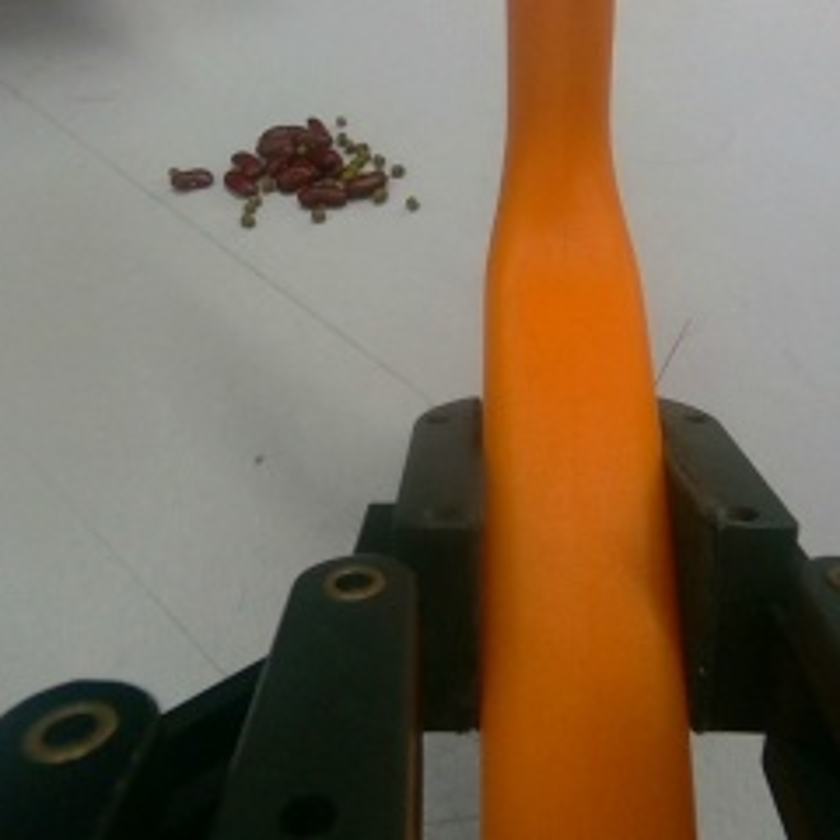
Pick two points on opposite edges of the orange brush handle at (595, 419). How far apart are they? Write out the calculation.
Physical span ~ 2.1 cm
Opposite edges: (489, 423), (657, 418)
Span in pixels = sqrt((657 - 489)**2 + (423 - 418)**2) = 168 px
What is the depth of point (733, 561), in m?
0.075
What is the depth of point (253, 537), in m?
0.205
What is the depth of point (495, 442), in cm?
9.4
